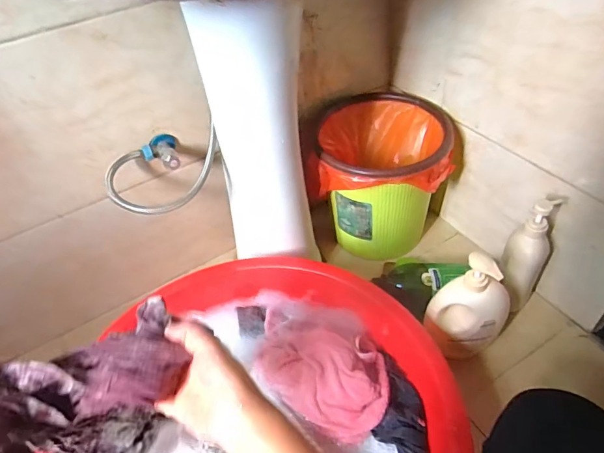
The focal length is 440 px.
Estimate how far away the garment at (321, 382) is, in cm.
70.4
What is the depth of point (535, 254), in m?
0.766
